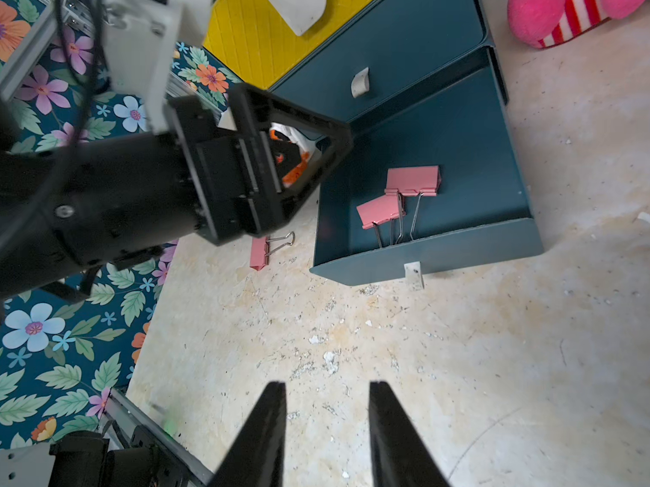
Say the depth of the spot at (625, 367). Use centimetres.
~17.2 centimetres

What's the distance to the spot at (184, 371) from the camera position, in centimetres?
~49.2 centimetres

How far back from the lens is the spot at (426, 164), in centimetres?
~29.5 centimetres

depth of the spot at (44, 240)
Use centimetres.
~11.3 centimetres

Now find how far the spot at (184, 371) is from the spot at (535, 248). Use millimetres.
~522 millimetres

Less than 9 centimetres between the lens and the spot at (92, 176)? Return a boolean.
False

